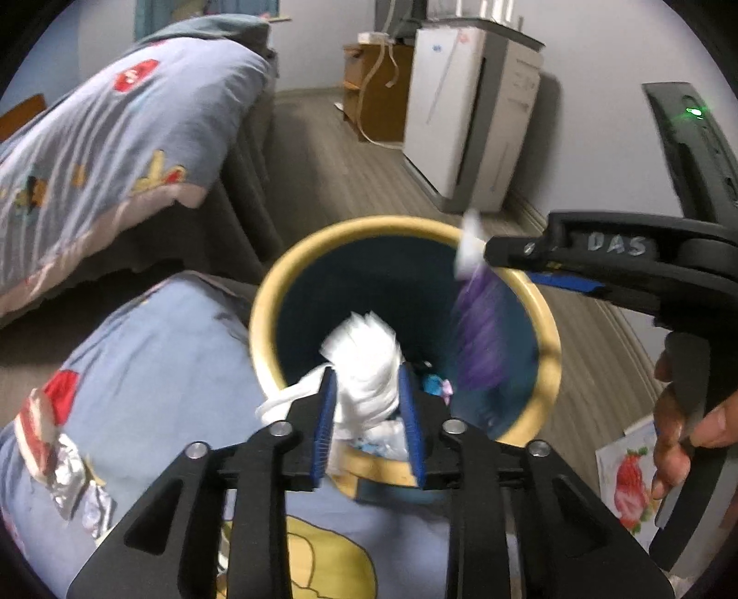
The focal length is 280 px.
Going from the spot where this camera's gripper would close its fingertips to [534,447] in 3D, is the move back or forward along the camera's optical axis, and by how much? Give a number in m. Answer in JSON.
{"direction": "back", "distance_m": 0.066}

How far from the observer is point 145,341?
0.21 meters

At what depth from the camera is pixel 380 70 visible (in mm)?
896

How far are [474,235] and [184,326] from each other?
0.26 metres

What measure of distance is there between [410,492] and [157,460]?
19.0cm

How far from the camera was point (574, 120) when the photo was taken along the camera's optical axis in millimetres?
483

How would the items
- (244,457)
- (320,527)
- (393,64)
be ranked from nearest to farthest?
(244,457)
(320,527)
(393,64)

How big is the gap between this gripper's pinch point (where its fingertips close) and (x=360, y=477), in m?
0.07

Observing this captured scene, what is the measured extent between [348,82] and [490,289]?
1520mm

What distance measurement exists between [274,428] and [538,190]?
36.63 inches

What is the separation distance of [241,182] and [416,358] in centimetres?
38.6

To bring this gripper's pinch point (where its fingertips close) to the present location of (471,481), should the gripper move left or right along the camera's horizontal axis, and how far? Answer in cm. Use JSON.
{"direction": "right", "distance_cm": 2.5}

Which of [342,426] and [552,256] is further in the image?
[342,426]

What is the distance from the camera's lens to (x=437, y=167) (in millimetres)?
771

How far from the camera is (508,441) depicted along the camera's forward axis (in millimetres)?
157

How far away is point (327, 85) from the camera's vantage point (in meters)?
2.15

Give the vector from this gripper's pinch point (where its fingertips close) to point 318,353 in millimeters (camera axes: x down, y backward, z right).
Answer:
(24, -209, -62)

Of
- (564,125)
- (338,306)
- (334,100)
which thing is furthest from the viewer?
(334,100)

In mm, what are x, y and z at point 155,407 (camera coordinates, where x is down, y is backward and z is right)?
(86, -177, -179)

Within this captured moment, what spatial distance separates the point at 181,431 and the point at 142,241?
35.2cm

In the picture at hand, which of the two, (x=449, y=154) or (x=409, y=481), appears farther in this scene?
(x=449, y=154)

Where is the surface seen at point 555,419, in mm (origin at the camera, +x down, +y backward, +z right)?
(217, -421, 352)

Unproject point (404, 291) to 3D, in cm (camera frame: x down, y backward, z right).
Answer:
(-1.7, -35.3, 4.4)

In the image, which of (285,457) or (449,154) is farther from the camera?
(449,154)

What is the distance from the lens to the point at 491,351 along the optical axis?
144mm

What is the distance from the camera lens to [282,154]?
1.06m

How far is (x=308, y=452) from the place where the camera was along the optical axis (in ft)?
0.23
